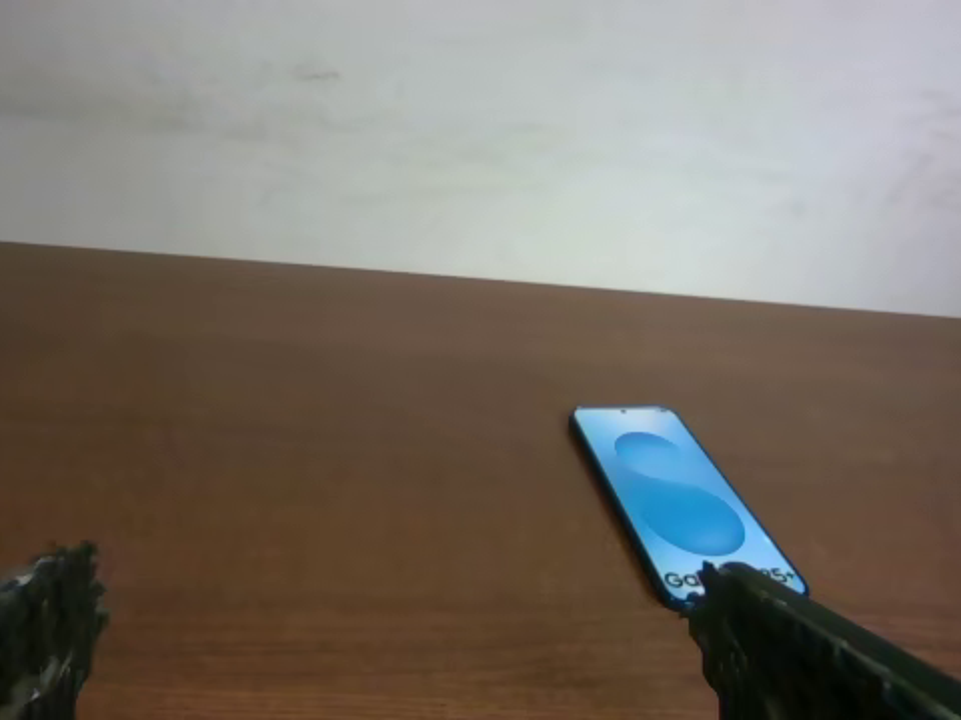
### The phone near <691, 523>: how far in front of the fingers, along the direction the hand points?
The phone near <691, 523> is 20.5 cm ahead.

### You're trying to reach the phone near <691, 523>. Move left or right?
Should be right.

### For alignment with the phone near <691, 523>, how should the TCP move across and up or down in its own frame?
It's 15.2 cm right and 16.0 cm down.

